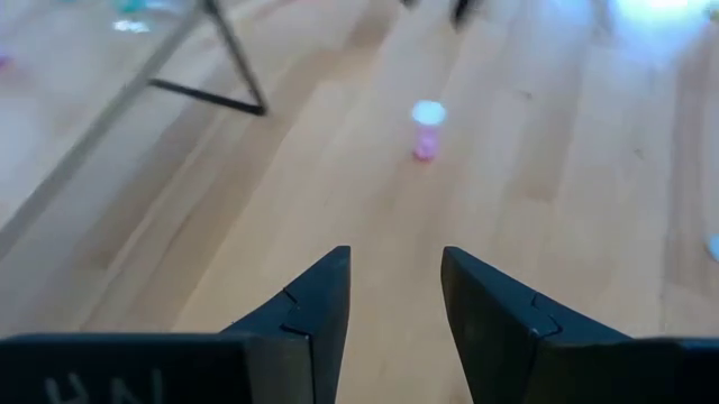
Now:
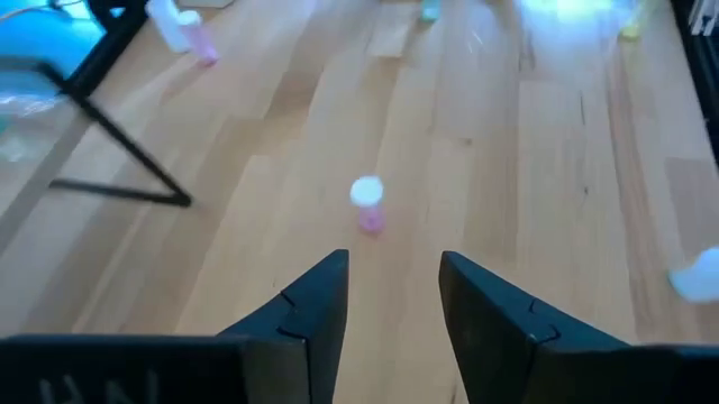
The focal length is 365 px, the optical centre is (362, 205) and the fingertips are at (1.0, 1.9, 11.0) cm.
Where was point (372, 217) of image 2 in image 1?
[427, 145]
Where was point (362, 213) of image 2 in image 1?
[418, 140]
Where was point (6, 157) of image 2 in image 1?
[131, 30]
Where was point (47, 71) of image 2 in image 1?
out of view
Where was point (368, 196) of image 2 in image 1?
[430, 118]
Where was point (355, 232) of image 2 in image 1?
[408, 158]
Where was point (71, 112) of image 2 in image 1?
[194, 2]
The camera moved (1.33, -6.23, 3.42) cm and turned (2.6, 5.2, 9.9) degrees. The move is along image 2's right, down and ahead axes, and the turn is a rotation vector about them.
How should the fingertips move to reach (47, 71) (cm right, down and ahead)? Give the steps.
Match in image 1: out of view, so can't triangulate
Depth by eye ≈ 21.7 cm
Right of the camera ≈ -19.0 cm
Down from the camera ≈ -8.1 cm
From the fingertips = (right, down, depth) - fingertips = (-19.0, -8.1, 21.7) - (1.0, 1.9, 11.0) = (-20.0, -10.0, 10.7) cm
Between the fingers? no
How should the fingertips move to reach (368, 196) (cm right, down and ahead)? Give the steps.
Match in image 1: (430, 118)
Lens distortion: small
Without the rotation = (430, 118) rotated by (-2.6, -5.2, -9.9) degrees = (382, 129)
Disparity in y = 129 - 196 = -67 px
Pixels from centre = 129 - 205 = -76 px
Depth = (focal length · move down - pixels from centre · move ahead) / disparity = (365 · (-6.23) - (-76) · 3.42) / (-67) = (-2273.95 - (-259.92)) / (-67) = -2014.03 / (-67) = 30.1 cm
Right of the camera = (x - centre x) · depth / focal length = (368 - 362) · 30.1 / 365 = 0.5 cm
Down from the camera = (y - centre y) · depth / focal length = (196 - 205) · 30.1 / 365 = -0.7 cm
From the fingertips = (right, down, depth) - fingertips = (0.5, -0.7, 30.1) - (1.0, 1.9, 11.0) = (-0.5, -2.6, 19.1) cm
Between the fingers? no
